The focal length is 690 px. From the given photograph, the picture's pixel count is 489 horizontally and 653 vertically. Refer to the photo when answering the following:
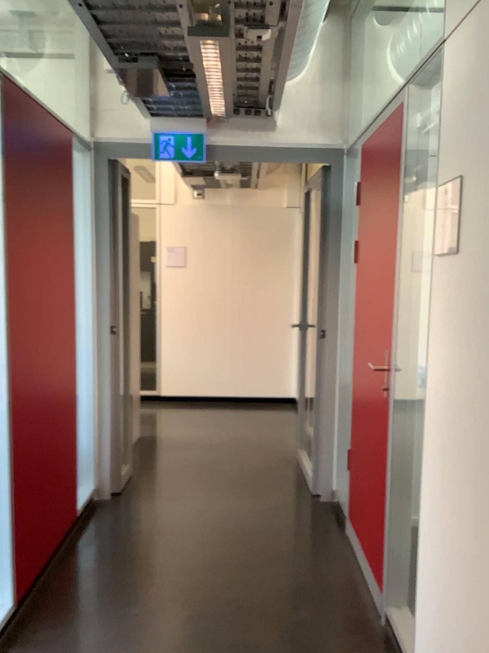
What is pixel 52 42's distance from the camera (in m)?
4.06

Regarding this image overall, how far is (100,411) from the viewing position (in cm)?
421

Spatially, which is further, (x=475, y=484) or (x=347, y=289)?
(x=347, y=289)

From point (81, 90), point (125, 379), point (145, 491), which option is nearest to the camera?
point (81, 90)

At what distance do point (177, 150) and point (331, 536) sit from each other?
2.41 meters

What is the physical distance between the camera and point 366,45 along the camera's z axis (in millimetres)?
4147

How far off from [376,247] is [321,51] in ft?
4.81

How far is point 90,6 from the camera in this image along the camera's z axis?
7.94 ft

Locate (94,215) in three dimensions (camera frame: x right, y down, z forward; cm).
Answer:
(-88, -65, 411)

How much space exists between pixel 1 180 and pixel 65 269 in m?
1.00

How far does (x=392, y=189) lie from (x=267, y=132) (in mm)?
1296

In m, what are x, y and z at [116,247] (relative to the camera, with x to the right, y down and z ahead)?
(-0.83, -0.51, 4.51)

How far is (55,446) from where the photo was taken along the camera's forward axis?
134 inches

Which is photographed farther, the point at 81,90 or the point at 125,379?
the point at 125,379

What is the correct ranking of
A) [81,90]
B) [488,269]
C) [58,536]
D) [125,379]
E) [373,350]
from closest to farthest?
[488,269] < [373,350] < [58,536] < [81,90] < [125,379]

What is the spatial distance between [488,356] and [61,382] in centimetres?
242

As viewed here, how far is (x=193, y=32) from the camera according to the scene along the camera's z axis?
2.56 metres

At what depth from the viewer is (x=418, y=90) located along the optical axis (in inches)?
98.8

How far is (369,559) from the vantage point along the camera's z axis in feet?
10.2

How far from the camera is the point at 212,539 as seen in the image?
12.0ft

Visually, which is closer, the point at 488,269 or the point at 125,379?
the point at 488,269

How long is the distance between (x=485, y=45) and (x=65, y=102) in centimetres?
292

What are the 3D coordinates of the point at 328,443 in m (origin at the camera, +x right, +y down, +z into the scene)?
(0.50, 0.70, 4.10)
